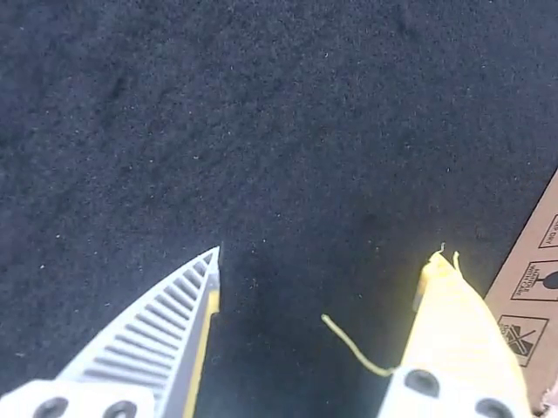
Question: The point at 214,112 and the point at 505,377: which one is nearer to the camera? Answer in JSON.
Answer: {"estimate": "point at 505,377"}

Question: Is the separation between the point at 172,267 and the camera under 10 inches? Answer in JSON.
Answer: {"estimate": true}

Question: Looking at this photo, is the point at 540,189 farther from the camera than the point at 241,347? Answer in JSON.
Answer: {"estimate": true}

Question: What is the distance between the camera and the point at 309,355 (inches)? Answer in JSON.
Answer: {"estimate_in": 6.5}

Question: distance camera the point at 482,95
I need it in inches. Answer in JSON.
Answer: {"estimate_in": 8.4}

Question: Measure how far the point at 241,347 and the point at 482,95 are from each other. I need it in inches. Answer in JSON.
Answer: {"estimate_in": 7.0}

